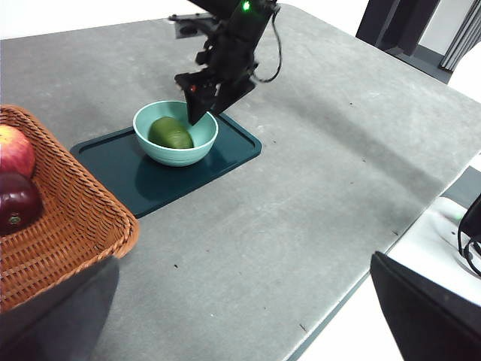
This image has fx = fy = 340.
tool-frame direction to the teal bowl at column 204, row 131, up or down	Down.
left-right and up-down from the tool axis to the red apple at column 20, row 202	239 mm left, then 77 mm down.
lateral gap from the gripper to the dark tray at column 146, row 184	142 mm left.
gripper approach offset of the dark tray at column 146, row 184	343 mm.
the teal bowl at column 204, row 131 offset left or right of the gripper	67 mm left.
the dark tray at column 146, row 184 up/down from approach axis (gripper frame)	102 mm down.
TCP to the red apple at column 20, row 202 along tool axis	226 mm.
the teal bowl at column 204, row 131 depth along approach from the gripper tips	427 mm.
